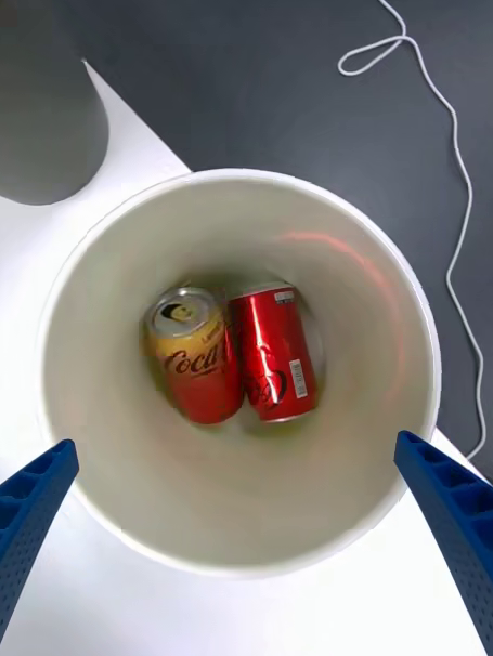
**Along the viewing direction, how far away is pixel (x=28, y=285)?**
About 0.462 meters.

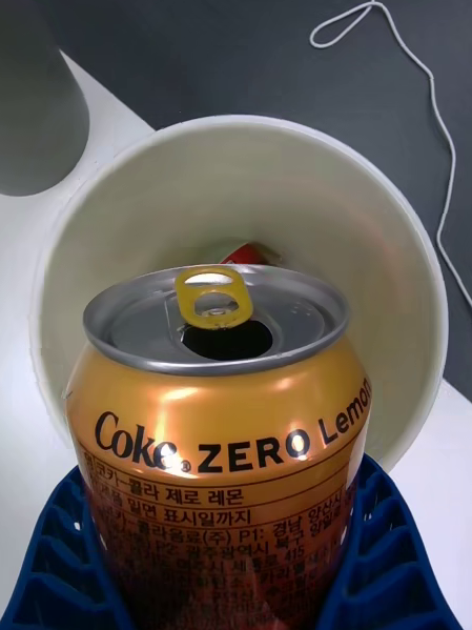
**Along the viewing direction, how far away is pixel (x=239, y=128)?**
About 0.217 meters.

